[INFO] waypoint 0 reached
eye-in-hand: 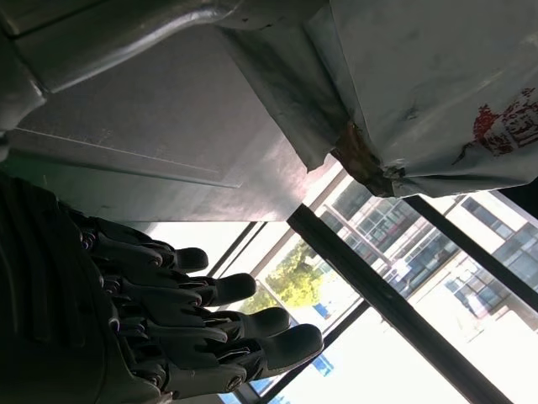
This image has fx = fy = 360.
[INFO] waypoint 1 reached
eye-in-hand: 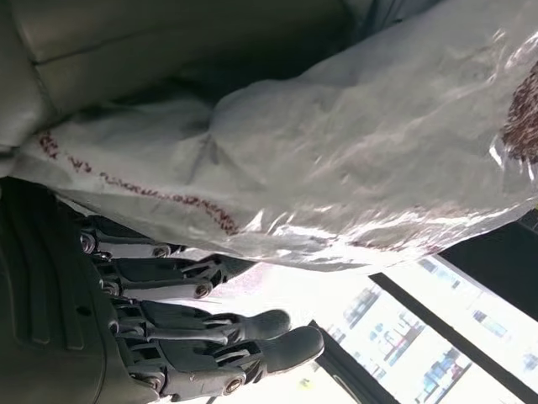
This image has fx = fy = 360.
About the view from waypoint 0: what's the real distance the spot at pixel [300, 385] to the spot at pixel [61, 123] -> roughly 3.04 m
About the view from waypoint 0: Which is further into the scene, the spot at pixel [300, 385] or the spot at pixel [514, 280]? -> Probably the spot at pixel [300, 385].
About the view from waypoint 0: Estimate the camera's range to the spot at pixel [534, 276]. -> Looks like 2.42 m.
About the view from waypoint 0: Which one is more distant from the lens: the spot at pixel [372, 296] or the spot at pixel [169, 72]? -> The more distant is the spot at pixel [372, 296].
